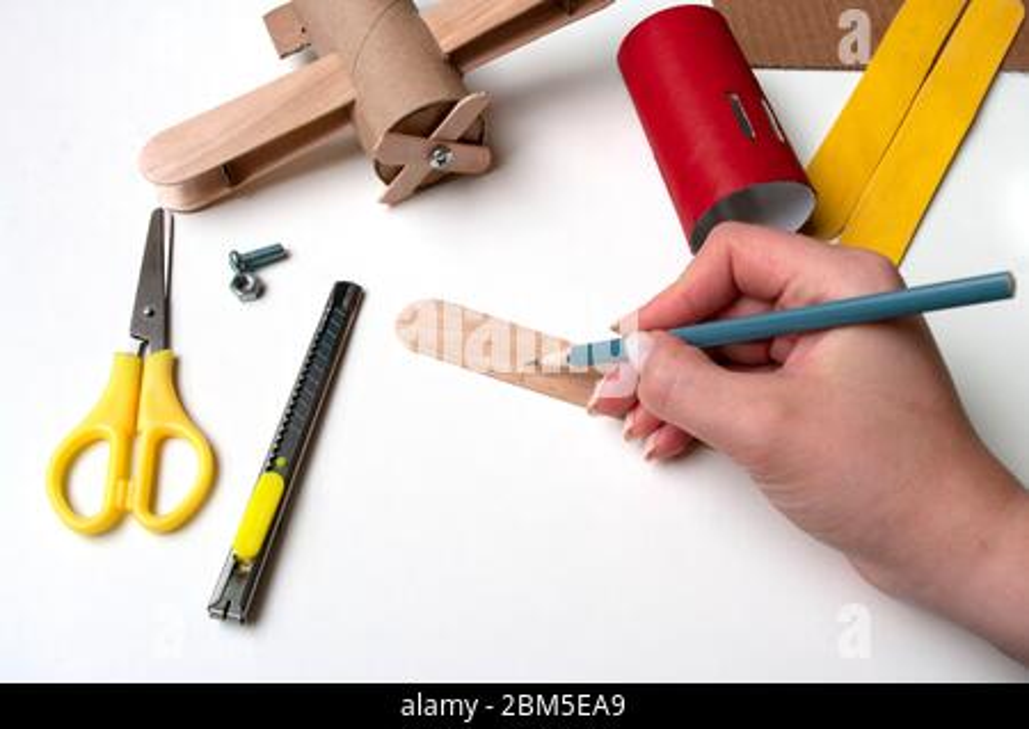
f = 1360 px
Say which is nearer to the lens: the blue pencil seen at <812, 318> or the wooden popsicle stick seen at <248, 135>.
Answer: The blue pencil.
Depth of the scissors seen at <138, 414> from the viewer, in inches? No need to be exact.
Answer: 21 in.
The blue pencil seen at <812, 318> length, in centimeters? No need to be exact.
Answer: 16 cm.
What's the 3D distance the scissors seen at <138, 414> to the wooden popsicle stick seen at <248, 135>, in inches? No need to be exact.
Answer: 5 in.
